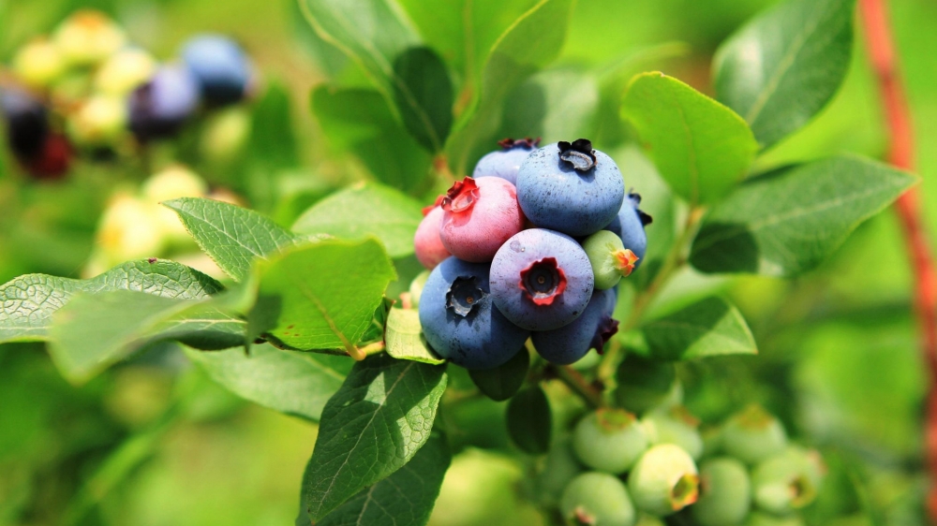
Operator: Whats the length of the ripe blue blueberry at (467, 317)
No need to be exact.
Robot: Approximately 15 mm.
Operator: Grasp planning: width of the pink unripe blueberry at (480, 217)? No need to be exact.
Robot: Approximately 11 mm.
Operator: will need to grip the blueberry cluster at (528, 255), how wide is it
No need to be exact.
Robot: Approximately 32 mm.
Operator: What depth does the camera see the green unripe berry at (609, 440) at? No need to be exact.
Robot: Approximately 159 mm.
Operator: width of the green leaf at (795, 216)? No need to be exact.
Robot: Approximately 16 mm.
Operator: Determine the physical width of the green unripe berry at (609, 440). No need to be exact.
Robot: Approximately 11 mm.
